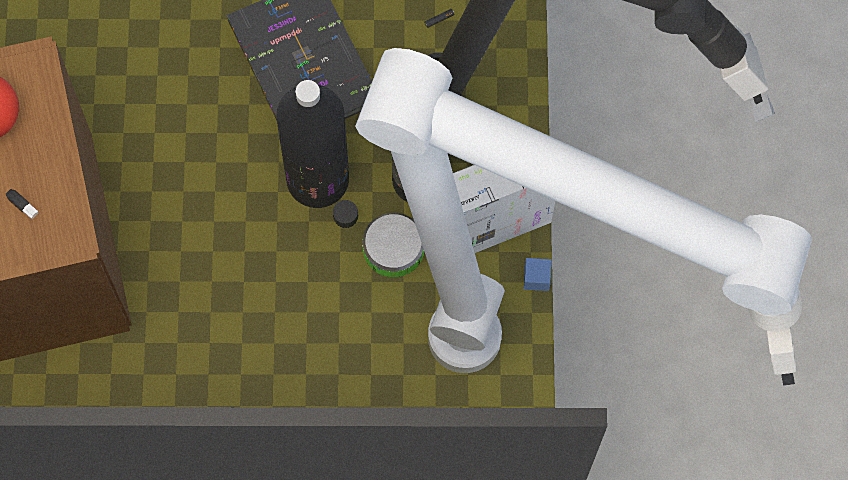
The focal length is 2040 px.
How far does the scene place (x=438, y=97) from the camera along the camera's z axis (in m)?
2.053

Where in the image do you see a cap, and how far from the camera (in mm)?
(345,213), 2821 mm

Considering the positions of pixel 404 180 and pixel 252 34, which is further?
pixel 252 34

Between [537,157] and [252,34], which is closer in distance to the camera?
[537,157]

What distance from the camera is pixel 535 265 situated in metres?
2.783

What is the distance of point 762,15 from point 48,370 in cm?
154.3

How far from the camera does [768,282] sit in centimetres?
213.7

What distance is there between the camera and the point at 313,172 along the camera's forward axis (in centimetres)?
271.2

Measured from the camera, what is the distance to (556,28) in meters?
3.650

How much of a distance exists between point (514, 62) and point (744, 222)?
0.793 m

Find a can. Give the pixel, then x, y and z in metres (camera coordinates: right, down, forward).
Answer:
[392,245], at (-0.043, 0.007, 2.790)

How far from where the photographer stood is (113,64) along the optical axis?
9.552ft

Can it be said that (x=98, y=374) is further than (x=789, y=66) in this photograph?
No

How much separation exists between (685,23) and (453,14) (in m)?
0.500

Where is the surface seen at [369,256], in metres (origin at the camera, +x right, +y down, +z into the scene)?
(-0.074, 0.022, 2.786)

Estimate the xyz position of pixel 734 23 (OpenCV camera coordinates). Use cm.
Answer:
(55.5, -38.7, 365.6)

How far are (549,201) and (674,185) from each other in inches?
33.57

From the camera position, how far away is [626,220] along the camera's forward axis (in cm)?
211.6

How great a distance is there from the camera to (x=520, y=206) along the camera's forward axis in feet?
8.906
